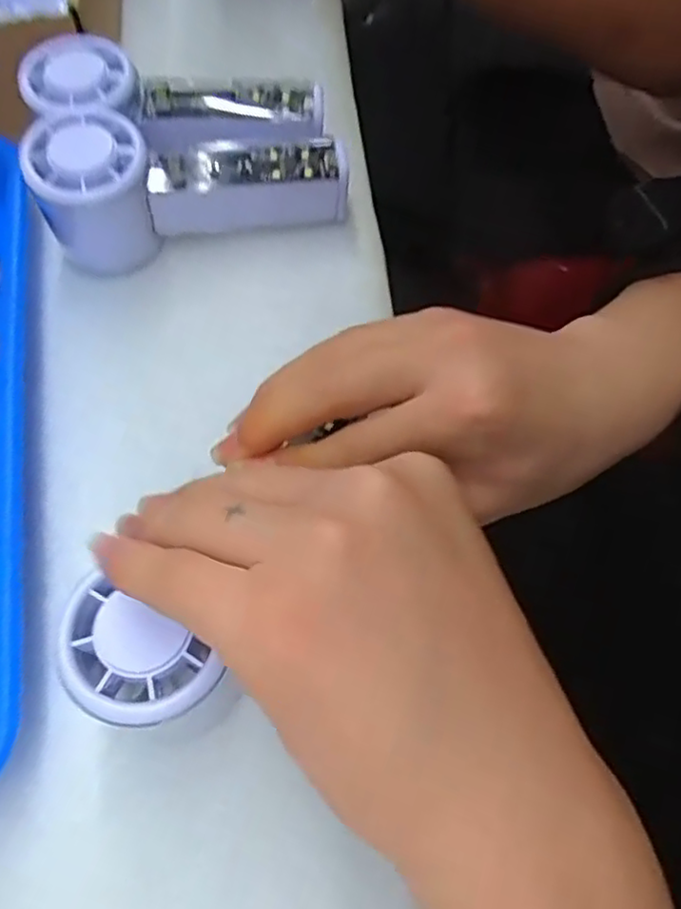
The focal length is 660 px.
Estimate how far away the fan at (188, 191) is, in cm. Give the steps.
Opposite edges: (23, 179), (347, 179)
Actual size ≈ 16.6 cm
Size in pixels = 347 - 23 = 324 px
Distance = focal length × actual size / size in pixels = 660 × 16.6 / 324 = 33.8 cm
